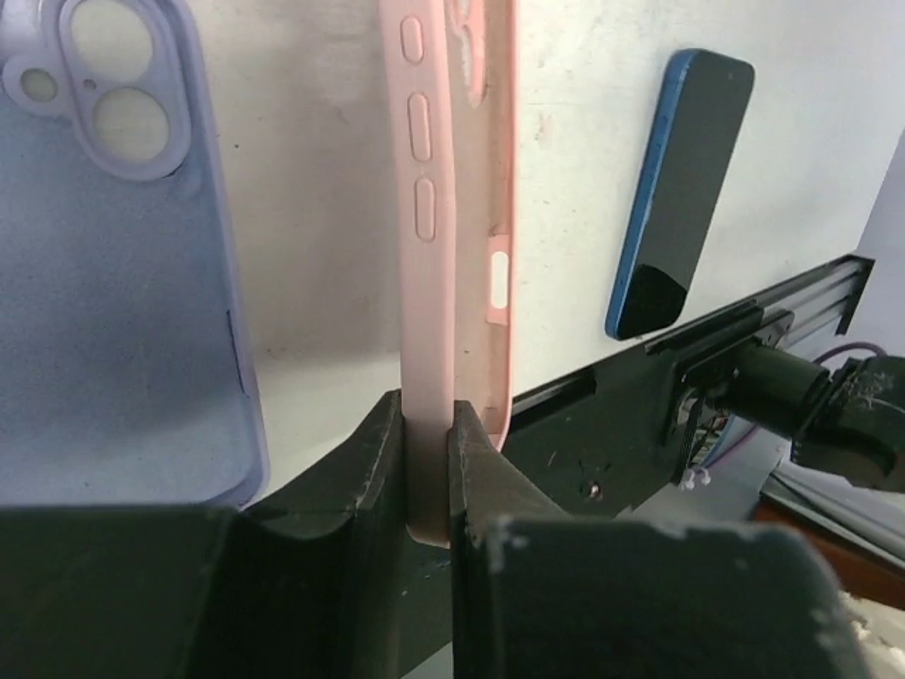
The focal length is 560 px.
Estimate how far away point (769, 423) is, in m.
0.42
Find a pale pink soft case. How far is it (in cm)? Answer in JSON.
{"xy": [473, 310], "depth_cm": 17.3}
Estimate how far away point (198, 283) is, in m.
0.15
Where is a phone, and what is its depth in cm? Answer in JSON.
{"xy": [709, 85], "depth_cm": 26.4}
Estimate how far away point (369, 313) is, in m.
0.20
